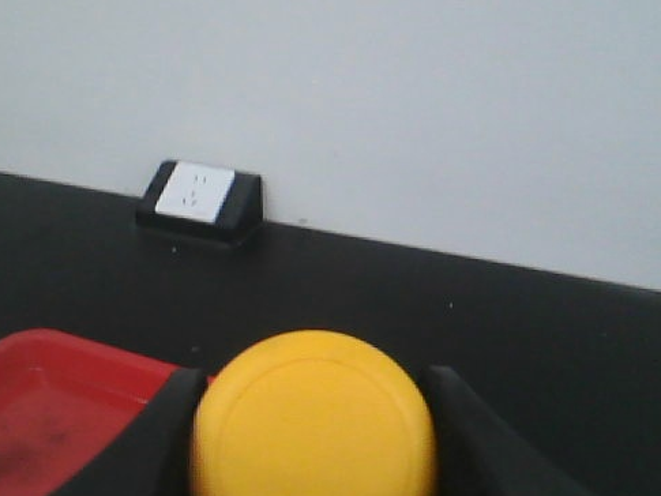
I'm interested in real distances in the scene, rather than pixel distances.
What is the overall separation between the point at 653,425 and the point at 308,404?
0.579 meters

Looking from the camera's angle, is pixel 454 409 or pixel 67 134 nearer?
pixel 454 409

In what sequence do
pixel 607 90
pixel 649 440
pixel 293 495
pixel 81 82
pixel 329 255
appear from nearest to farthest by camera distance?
pixel 293 495, pixel 649 440, pixel 607 90, pixel 329 255, pixel 81 82

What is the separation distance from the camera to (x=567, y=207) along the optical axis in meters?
0.801

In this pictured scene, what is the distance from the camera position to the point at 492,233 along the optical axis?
0.843 meters

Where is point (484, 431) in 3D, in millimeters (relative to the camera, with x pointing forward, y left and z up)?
(94, -21, -25)

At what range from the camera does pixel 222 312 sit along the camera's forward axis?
71.8 centimetres

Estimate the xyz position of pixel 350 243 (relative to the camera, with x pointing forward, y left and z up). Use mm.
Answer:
(882, -26, 6)

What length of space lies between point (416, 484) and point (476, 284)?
2.343 feet

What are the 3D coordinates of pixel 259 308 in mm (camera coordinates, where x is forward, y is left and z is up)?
(730, 77, -66)

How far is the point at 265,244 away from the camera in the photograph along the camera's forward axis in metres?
0.871

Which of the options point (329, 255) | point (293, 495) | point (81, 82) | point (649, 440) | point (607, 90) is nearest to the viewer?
point (293, 495)

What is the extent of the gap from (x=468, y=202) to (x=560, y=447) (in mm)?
350

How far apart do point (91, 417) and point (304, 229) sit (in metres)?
0.425

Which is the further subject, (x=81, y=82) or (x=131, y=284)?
(x=81, y=82)

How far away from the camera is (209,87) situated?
2.881 ft

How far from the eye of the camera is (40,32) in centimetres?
92.0

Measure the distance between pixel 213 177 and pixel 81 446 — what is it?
1.468 ft

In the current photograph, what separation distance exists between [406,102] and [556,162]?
0.607ft

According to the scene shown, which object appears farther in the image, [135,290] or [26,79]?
[26,79]

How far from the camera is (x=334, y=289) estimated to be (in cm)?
77.3

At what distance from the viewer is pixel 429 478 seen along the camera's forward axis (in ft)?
0.344

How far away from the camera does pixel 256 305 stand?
0.736 metres
